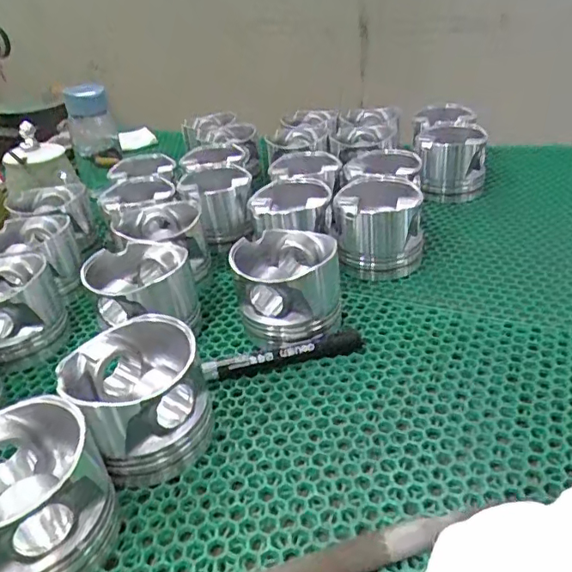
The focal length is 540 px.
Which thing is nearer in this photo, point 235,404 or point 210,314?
point 235,404

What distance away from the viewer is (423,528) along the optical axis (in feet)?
0.97

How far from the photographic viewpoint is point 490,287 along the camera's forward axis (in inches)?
19.77

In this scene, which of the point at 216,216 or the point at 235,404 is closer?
the point at 235,404

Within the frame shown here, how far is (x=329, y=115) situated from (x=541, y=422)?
56.0 cm

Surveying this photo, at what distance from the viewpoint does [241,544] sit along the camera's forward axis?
305 mm

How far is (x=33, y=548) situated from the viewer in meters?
0.27

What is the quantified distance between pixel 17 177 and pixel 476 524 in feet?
2.28

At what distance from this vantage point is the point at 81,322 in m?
0.51

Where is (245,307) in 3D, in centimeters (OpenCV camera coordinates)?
(-3.4, 1.8, 44.1)

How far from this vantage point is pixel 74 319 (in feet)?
1.70

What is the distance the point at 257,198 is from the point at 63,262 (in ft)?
0.67

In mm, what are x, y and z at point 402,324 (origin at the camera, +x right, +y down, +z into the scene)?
(100, 33, 458)

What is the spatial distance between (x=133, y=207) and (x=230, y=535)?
363 millimetres

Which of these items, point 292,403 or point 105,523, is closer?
point 105,523

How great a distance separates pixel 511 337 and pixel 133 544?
31.5 cm

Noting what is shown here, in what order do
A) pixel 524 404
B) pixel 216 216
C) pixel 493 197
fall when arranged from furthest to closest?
pixel 493 197 > pixel 216 216 > pixel 524 404

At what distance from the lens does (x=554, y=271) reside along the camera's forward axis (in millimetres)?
513

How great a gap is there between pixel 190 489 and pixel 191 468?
16mm

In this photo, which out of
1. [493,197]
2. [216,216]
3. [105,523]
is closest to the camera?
[105,523]

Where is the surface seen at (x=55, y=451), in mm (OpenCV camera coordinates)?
(-140, 100, 324)

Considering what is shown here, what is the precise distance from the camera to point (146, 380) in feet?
1.11

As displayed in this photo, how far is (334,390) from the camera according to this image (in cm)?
39.9
